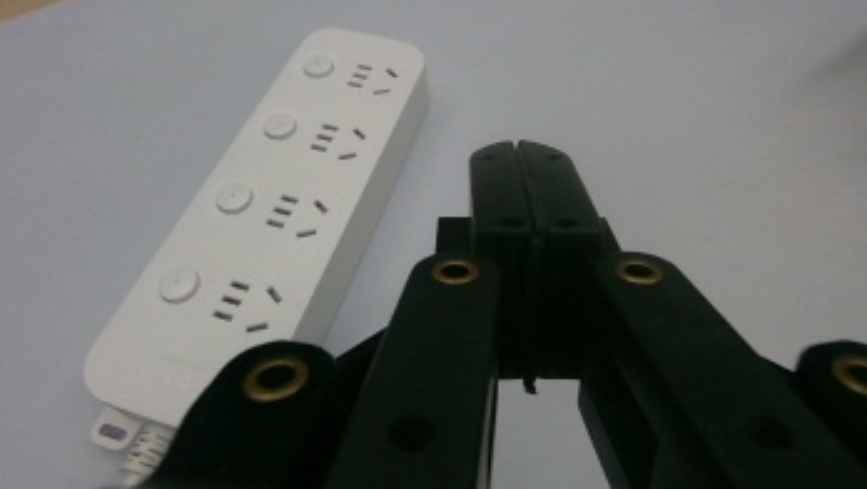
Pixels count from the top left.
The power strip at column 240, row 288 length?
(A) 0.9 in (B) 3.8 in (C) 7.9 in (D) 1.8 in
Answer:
(C)
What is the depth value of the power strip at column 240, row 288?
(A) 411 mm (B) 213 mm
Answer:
(B)
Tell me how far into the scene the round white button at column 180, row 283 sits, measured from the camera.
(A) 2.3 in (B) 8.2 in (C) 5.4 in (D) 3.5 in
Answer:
(B)
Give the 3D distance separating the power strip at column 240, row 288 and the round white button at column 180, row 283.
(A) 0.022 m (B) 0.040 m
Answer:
(A)
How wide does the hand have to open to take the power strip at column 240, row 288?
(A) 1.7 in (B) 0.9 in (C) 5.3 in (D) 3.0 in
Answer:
(D)
